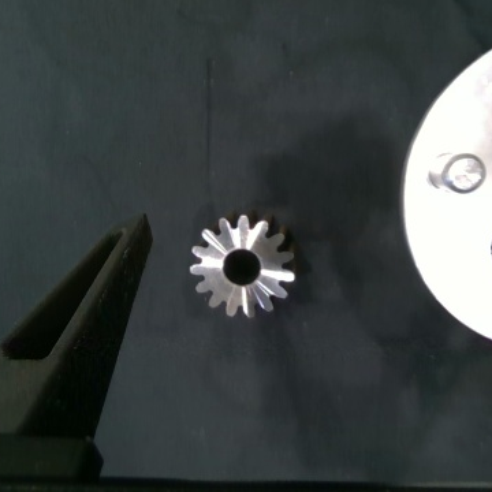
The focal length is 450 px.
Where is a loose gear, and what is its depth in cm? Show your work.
Pixel: (242, 264)
Opposite edges: (242, 216), (242, 310)
Apparent span = 310 - 216 = 94 px
Physical span ≈ 3.8 cm
Distance = focal length * physical span / apparent span = 450 * 3.8 / 94 = 18.2 cm
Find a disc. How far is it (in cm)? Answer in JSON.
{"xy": [465, 260], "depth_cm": 18.7}
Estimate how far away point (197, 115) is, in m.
0.186
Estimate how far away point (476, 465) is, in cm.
21.4
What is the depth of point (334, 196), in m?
0.190
